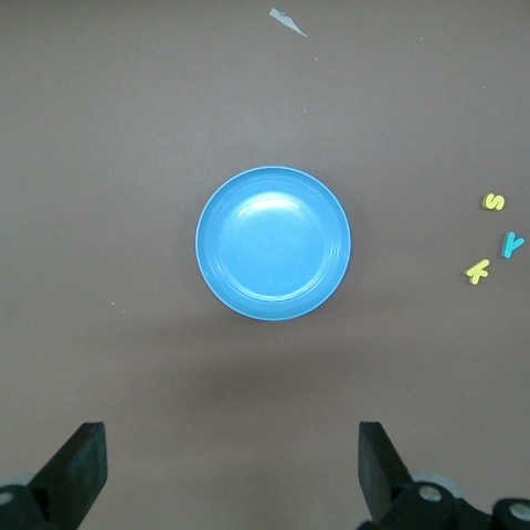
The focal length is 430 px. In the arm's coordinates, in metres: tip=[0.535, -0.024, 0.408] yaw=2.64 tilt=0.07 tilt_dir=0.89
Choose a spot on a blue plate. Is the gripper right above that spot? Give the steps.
Blue plate: at (273, 232)
Where the gripper would land: (257, 268)
Gap right in the image ≈ 0.022 m
Gap up in the image ≈ 0.047 m
Image right, in the arm's axes = (cos(yaw), sin(yaw)) = (cos(2.64), sin(2.64)) = (-0.877, 0.481)
Image up, in the arm's axes = (-sin(yaw), cos(yaw)) = (-0.481, -0.877)
Move = gap right × image right + gap up × image up = 0.022 × (-0.877, 0.481) + 0.047 × (-0.481, -0.877) = (-0.042, -0.031) m
Target = tip + move = (0.535, -0.024) + (-0.042, -0.031) = (0.493, -0.055) m
Length of the move = √((-0.042)² + (-0.031)²) = 0.052 m
Lined up (within 0.02 m)? 0.052 ≥ 0.02, so no
